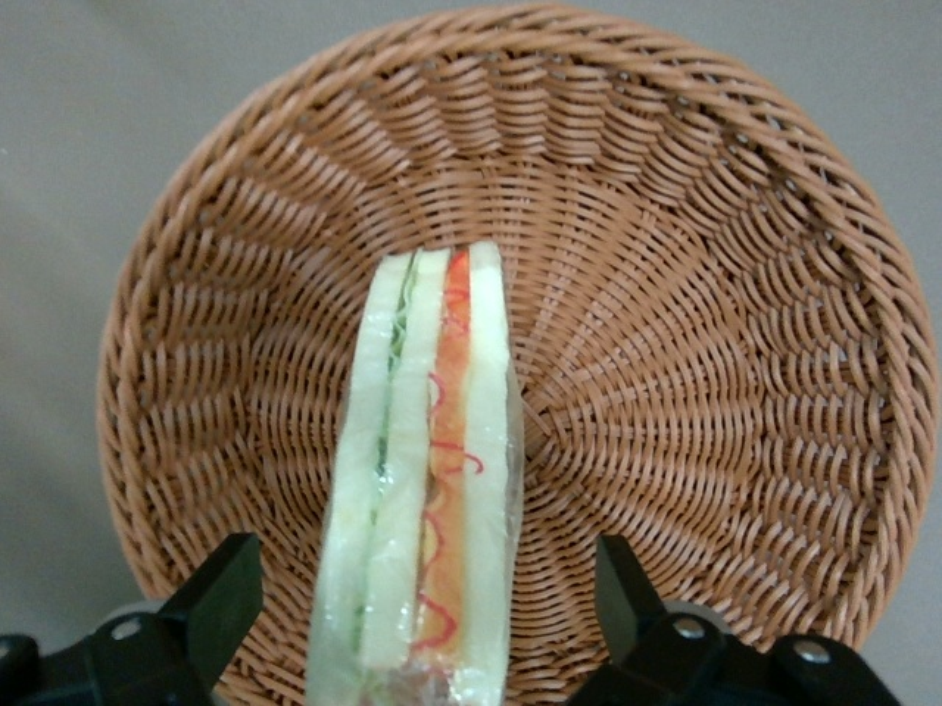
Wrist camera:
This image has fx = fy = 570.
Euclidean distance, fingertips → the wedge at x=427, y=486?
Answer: Close to 1.9 centimetres.
